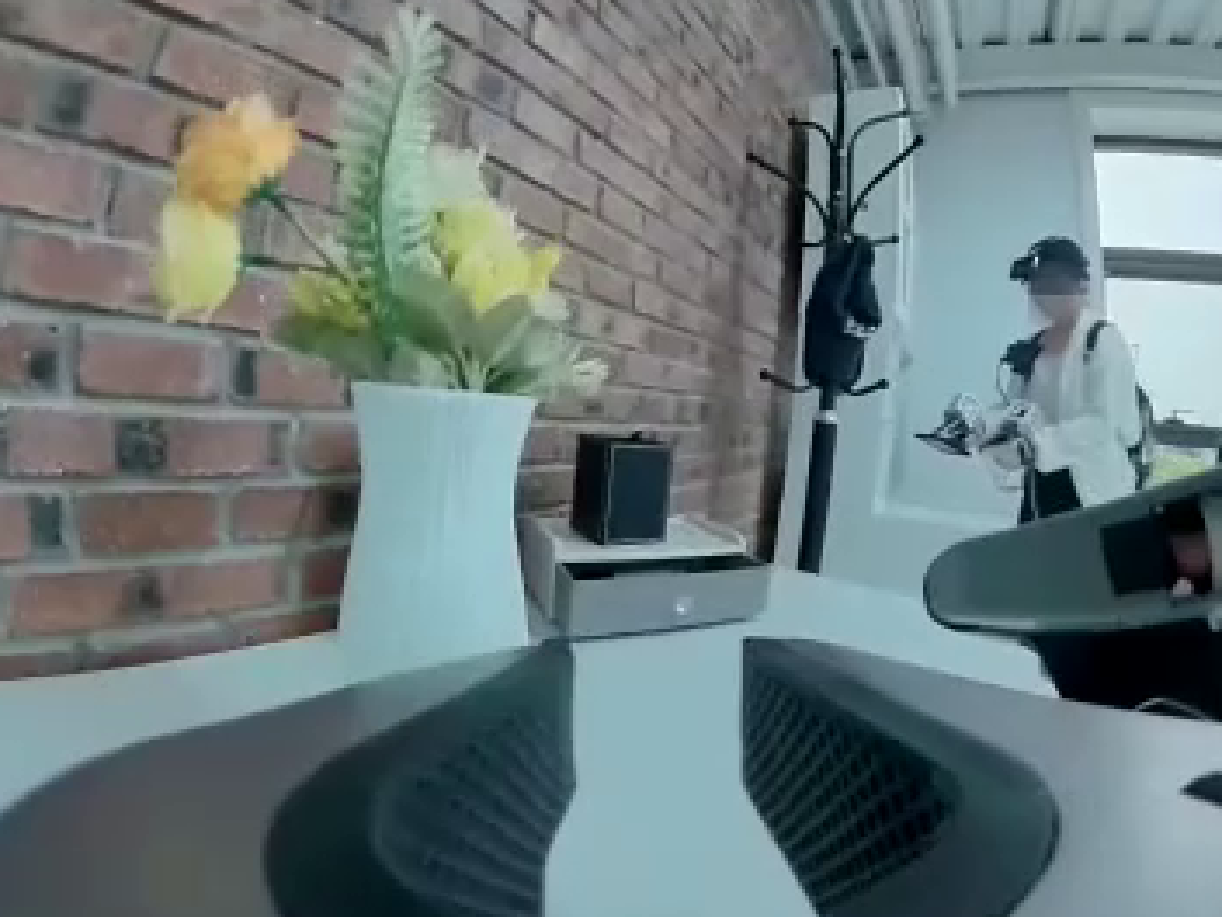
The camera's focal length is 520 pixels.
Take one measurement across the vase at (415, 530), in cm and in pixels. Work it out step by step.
Actual size ≈ 7.0 cm
Edges: (355, 529), (515, 534)
Size in the image = √((515 - 355)² + (534 - 529)²) = 160 px
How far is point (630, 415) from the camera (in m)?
0.879
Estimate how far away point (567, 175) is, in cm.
69.5
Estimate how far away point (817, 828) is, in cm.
8.1
